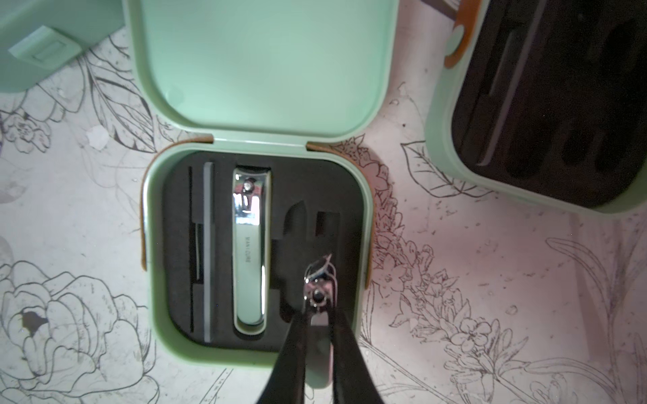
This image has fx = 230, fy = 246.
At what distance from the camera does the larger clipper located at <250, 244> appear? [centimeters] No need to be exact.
11 centimeters
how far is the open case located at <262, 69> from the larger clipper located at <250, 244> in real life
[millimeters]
76 millimeters
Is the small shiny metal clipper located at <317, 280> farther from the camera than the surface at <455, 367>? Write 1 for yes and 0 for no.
0
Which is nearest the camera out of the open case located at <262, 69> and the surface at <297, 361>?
The surface at <297, 361>
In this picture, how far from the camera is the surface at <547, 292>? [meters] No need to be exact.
0.13 meters
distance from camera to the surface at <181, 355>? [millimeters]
120 millimeters
